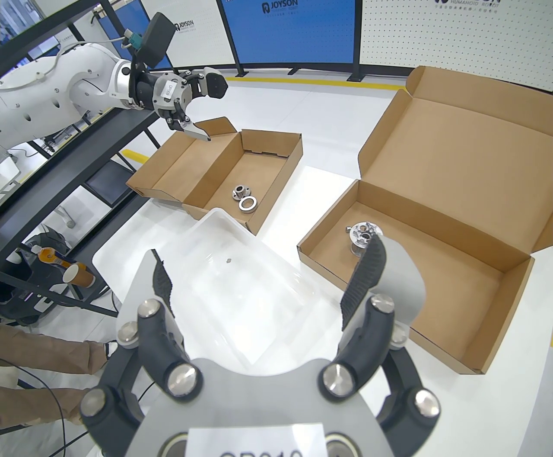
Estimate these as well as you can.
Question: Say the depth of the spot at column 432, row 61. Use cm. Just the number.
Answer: 127.5

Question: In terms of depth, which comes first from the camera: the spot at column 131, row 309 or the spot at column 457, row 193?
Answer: spot at column 131, row 309

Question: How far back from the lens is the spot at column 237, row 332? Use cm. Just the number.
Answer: 40.7

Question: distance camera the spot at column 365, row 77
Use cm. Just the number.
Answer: 165.3

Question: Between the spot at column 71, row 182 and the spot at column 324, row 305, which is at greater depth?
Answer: spot at column 71, row 182

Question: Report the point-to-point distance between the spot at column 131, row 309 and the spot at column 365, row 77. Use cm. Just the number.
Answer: 221.7

